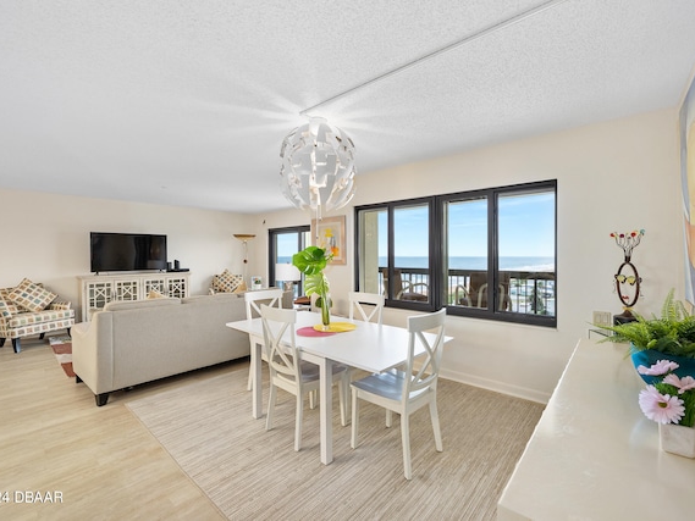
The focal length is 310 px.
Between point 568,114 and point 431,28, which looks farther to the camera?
point 568,114

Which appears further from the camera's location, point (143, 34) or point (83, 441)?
point (83, 441)

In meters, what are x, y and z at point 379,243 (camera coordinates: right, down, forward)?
(0.44, -0.23, 4.25)

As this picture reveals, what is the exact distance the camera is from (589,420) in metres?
1.04

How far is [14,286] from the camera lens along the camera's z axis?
5088 mm

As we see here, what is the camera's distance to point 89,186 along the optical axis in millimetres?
4752

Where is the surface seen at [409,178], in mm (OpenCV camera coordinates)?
(753, -983, 3733)

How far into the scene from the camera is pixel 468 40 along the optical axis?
1.55 m

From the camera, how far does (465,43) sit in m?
1.57

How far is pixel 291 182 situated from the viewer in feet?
7.70

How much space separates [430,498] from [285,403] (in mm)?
1559

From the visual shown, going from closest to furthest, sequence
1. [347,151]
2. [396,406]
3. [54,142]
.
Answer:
[396,406]
[347,151]
[54,142]

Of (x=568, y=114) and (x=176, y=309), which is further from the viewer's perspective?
(x=176, y=309)

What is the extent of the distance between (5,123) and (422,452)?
4.01 metres

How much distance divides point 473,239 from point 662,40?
2011 millimetres

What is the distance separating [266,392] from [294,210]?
3990mm

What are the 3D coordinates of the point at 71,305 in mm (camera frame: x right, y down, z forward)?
(-4681, 769, 5427)

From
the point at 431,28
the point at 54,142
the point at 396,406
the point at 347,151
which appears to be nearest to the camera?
the point at 431,28

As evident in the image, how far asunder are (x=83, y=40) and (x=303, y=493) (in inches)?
104

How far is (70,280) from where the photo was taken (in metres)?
5.59

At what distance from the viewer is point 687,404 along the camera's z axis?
0.84 meters

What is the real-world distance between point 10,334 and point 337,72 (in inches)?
221

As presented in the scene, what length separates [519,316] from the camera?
2986mm
